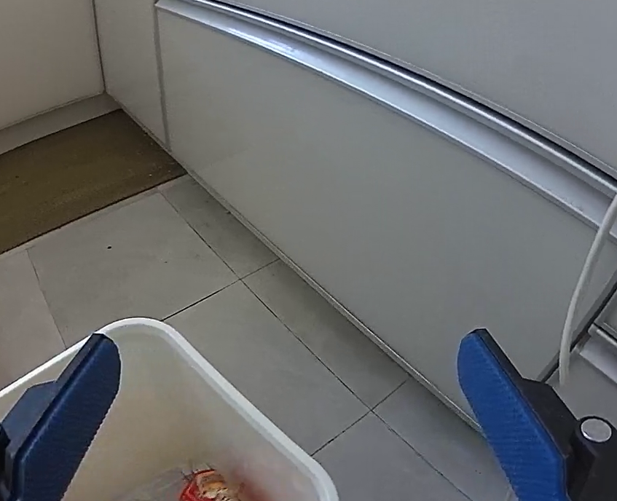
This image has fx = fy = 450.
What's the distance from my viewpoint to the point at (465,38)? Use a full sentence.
The point at (465,38) is at a depth of 28.6 centimeters.
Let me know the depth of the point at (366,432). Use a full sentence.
Relative to the camera, the point at (366,432) sits at a depth of 54.5 centimeters.
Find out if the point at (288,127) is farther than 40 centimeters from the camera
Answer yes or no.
yes
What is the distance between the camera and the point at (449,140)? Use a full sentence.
Looking through the camera, the point at (449,140) is about 33.8 centimeters away.
